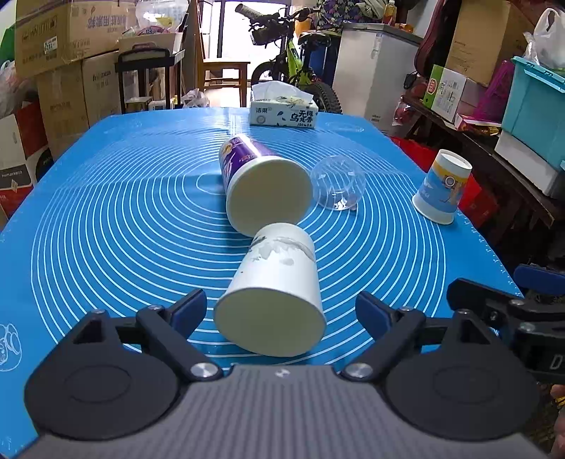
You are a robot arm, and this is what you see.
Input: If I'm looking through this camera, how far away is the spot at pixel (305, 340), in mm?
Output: Looks like 138 mm.
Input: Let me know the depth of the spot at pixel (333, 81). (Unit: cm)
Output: About 179.5 cm from the camera.
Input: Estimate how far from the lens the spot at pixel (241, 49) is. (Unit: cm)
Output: Around 247.5 cm.
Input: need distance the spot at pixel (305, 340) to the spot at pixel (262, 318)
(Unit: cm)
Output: It's about 2.7 cm.
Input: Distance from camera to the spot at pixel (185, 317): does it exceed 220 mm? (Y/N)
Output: N.
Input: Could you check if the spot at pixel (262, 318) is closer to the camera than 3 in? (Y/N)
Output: N.
